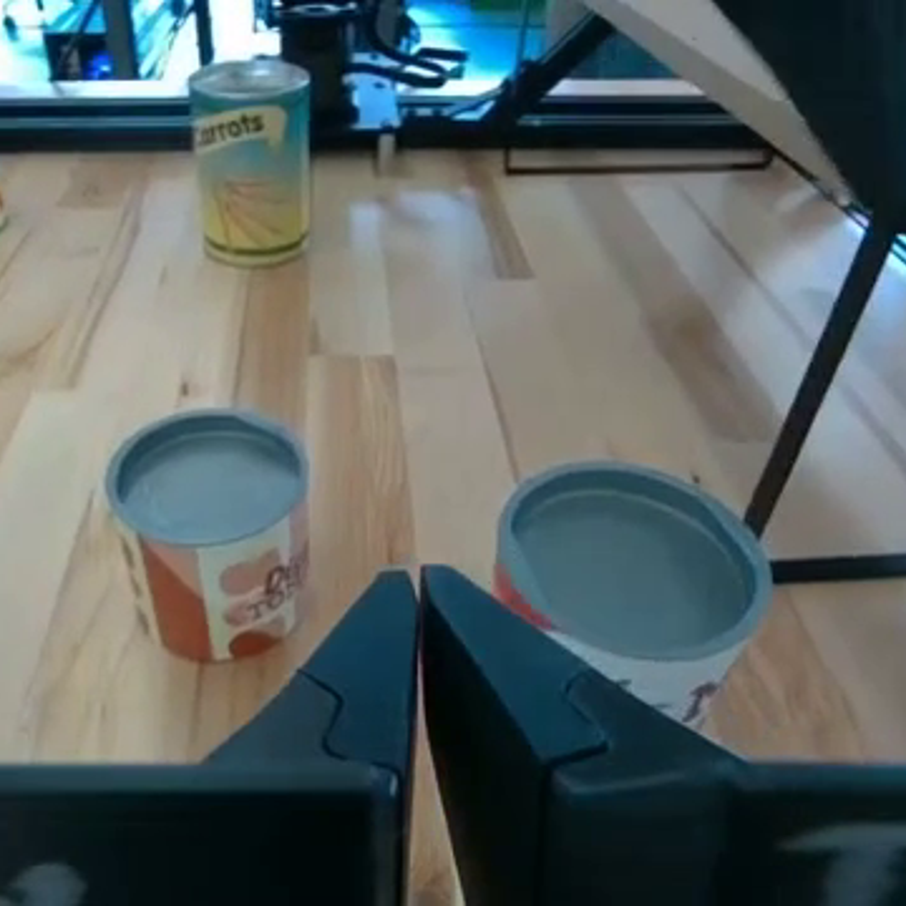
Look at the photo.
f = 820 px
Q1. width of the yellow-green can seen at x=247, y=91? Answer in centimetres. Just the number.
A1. 6.2

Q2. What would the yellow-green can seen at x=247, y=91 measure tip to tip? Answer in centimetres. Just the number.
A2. 11.1

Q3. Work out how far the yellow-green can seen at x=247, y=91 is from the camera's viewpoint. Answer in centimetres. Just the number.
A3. 43.0

